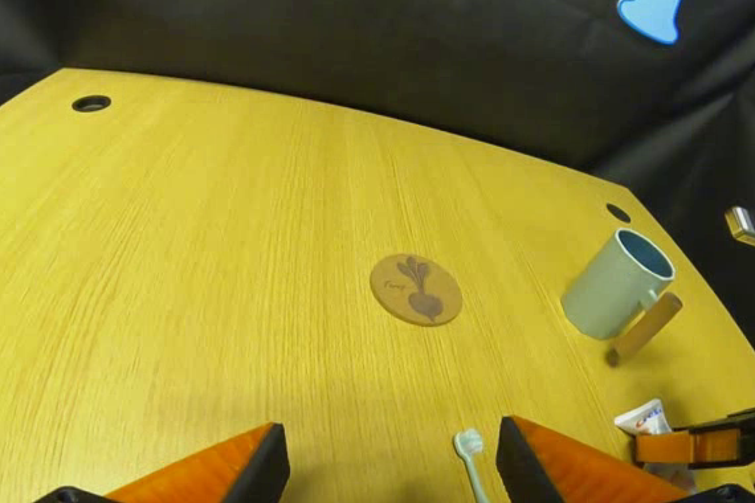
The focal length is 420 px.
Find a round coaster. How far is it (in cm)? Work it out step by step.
Position in the image: (417, 291)
Endpoints: (373, 268), (459, 311)
Size in pixels = sqrt((459 - 373)^2 + (311 - 268)^2) = 96 px
True size: about 8.5 cm
Depth = focal length * true size / size in pixels = 420 * 8.5 / 96 = 37.2 cm
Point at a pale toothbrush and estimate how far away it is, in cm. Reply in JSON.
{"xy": [470, 444], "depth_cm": 25.1}
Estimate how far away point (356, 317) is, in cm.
31.9
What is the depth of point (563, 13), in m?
0.539
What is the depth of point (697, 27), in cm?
55.9
